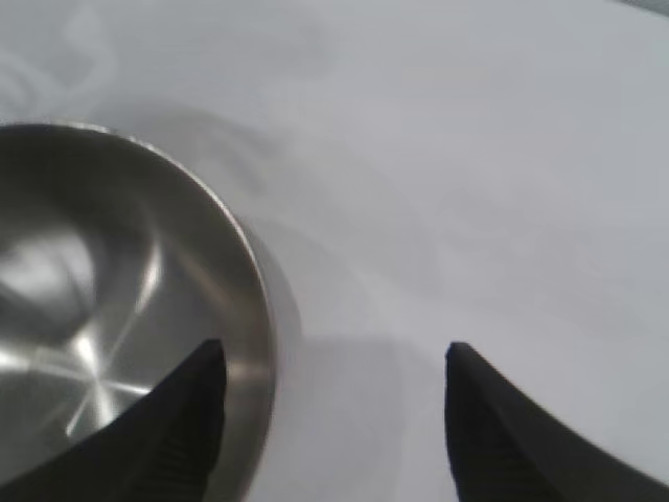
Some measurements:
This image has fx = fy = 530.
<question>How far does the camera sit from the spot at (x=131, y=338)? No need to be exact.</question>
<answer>30 cm</answer>
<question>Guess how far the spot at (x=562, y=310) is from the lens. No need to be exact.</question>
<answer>29 cm</answer>
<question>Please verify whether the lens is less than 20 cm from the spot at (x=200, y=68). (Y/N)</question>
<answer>N</answer>
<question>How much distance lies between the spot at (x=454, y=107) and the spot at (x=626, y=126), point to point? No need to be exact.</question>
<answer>10 cm</answer>
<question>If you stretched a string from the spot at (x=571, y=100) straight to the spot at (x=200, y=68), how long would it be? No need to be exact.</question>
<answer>24 cm</answer>
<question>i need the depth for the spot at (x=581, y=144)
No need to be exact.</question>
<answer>32 cm</answer>
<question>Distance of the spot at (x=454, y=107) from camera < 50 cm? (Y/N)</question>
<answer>Y</answer>
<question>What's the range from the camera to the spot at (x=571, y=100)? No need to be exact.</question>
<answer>33 cm</answer>
